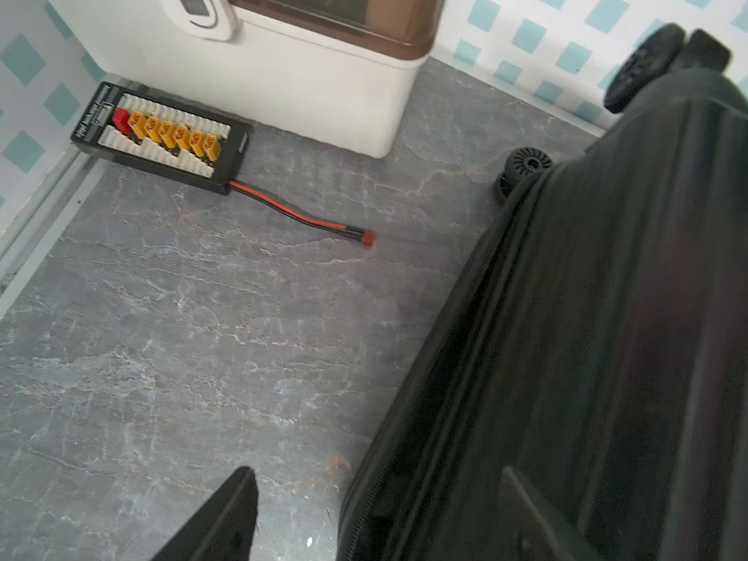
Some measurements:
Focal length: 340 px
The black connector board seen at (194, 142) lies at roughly 32.3 cm from the camera.
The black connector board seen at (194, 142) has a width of 7.5 cm.
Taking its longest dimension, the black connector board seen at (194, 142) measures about 15.3 cm.
